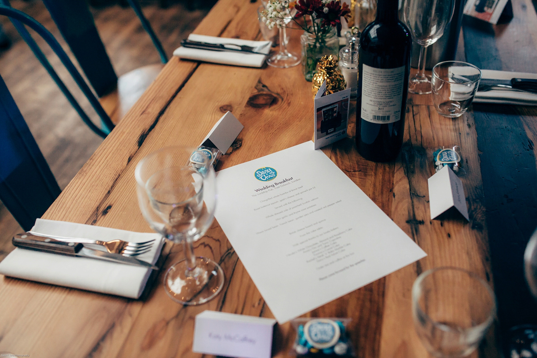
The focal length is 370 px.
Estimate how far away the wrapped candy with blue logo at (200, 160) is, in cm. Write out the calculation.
Opposite edges: (216, 148), (200, 172)
Real span ~ 6.1 cm
Apparent span = sqrt((216 - 200)**2 + (172 - 148)**2) = 29 px
Depth = focal length * real span / apparent span = 370 * 6.1 / 29 = 77.8 cm
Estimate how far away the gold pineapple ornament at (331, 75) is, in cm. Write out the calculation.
Opposite edges: (329, 55), (329, 94)
Real span ~ 8.8 cm
Apparent span = 94 - 55 = 39 px
Depth = focal length * real span / apparent span = 370 * 8.8 / 39 = 83.5 cm
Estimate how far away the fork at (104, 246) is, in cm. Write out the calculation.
Opposite edges: (30, 233), (154, 242)
Real span ~ 20.8 cm
Apparent span = sqrt((154 - 30)**2 + (242 - 233)**2) = 124 px
Depth = focal length * real span / apparent span = 370 * 20.8 / 124 = 62.1 cm
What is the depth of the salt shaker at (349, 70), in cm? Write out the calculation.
Opposite edges: (353, 36), (351, 96)
Real span ~ 14.8 cm
Apparent span = sqrt((353 - 351)**2 + (96 - 36)**2) = 60 px
Depth = focal length * real span / apparent span = 370 * 14.8 / 60 = 91.3 cm
